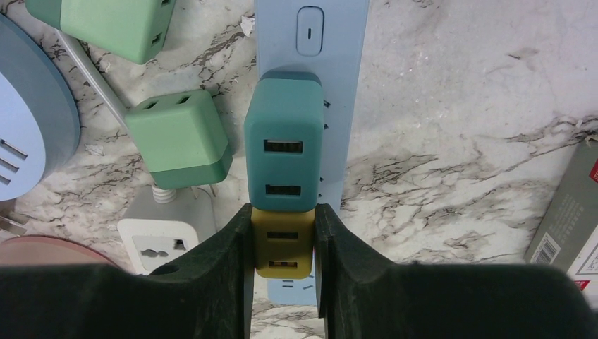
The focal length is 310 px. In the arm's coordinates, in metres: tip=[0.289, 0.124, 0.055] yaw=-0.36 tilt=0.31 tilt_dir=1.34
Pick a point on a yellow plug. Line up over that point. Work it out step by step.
Yellow plug: at (283, 229)
Going straight down, the gripper lands at: (287, 209)
Error right in the image ~ 0.000 m
Error up in the image ~ 0.013 m (measured in the arm's xy plane; from this camera angle, the point appears below the landing spot)
Image right, in the arm's axes = (cos(yaw), sin(yaw)) = (cos(-0.36), sin(-0.36)) = (0.936, -0.352)
Image up, in the arm's axes = (-sin(yaw), cos(yaw)) = (0.352, 0.936)
Move = error right * image right + error up * image up = 0.000 * (0.936, -0.352) + 0.013 * (0.352, 0.936) = (0.005, 0.012) m
Goal = tip + move = (0.289, 0.124) + (0.005, 0.012) = (0.294, 0.136) m
Distance to move = sqrt(0.005**2 + 0.012**2) = 0.013 m
Already lined up (within 0.02 m)? 0.013 < 0.02, so yes
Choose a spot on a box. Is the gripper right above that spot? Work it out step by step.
Box: at (563, 247)
Going straight down, the gripper lands at: (287, 209)
Error right in the image ~ 0.176 m
Error up in the image ~ -0.049 m
Image right, in the arm's axes = (cos(yaw), sin(yaw)) = (cos(-0.36), sin(-0.36)) = (0.936, -0.352)
Image up, in the arm's axes = (-sin(yaw), cos(yaw)) = (0.352, 0.936)
Move = error right * image right + error up * image up = 0.176 * (0.936, -0.352) + (-0.049) * (0.352, 0.936) = (0.147, -0.108) m
Goal = tip + move = (0.289, 0.124) + (0.147, -0.108) = (0.436, 0.016) m
Distance to move = sqrt(0.147**2 + (-0.108)**2) = 0.182 m
Lined up (within 0.02 m)? 0.182 >= 0.02, so no
